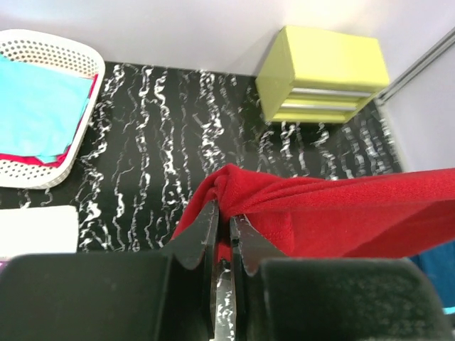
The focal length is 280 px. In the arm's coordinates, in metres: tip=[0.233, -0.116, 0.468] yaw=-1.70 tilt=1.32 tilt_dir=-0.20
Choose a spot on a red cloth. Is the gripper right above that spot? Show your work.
Red cloth: at (381, 200)
Going straight down, the gripper lands at: (225, 209)
Gap right in the picture ≈ 0.091 m
Gap up in the picture ≈ 0.009 m
Picture right, in the arm's axes = (cos(yaw), sin(yaw)) = (cos(-1.70), sin(-1.70)) = (-0.129, -0.992)
Picture up, in the arm's axes = (-sin(yaw), cos(yaw)) = (0.992, -0.129)
Move = gap right * picture right + gap up * picture up = 0.091 * (-0.129, -0.992) + 0.009 * (0.992, -0.129) = (-0.003, -0.091) m
Target = tip + move = (0.233, -0.116) + (-0.003, -0.091) = (0.230, -0.207) m
Length of the move = sqrt((-0.003)^2 + (-0.091)^2) = 0.091 m
Lined up (within 0.02 m)? 0.091 >= 0.02, so no
